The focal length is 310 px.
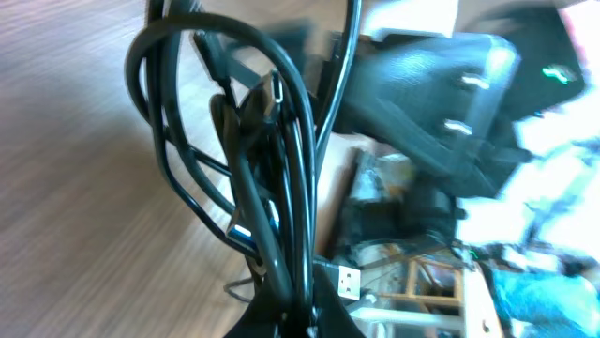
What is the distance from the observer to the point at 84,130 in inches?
7.83

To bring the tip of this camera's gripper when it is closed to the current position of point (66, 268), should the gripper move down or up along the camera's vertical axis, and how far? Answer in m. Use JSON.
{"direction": "down", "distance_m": 0.025}

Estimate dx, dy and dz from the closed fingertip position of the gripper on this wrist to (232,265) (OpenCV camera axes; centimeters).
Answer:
(-6.3, 5.5, 18.8)

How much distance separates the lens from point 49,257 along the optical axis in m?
0.17

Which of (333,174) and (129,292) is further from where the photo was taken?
(333,174)

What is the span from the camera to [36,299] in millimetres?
167

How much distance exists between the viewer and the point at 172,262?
9.28 inches

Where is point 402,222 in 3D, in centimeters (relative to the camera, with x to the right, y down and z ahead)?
(13.1, 6.8, 38.9)

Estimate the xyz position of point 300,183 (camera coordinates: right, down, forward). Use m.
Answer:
(0.000, 0.004, 0.082)

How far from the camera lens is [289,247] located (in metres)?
0.08

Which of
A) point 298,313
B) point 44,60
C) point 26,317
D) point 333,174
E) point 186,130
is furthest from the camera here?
point 333,174

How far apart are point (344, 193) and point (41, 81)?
392mm

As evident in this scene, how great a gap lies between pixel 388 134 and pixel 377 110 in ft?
0.05

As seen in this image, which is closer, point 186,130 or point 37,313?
point 37,313

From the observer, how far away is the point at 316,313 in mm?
63

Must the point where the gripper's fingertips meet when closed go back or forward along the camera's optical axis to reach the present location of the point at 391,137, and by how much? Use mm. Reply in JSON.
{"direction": "forward", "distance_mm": 38}

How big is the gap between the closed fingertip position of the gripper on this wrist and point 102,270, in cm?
16.5

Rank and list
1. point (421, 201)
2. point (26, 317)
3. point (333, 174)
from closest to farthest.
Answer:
point (26, 317)
point (421, 201)
point (333, 174)

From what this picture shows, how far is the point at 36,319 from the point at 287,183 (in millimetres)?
182

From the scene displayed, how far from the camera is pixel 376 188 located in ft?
1.61

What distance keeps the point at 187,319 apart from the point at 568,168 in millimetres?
340

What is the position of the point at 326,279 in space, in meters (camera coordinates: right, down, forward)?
(0.007, 0.029, 0.080)

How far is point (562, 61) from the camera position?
7.18 inches

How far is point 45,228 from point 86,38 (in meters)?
0.13

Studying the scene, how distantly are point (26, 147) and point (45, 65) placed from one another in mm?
54

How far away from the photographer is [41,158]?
178mm

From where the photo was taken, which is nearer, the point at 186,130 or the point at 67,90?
the point at 67,90
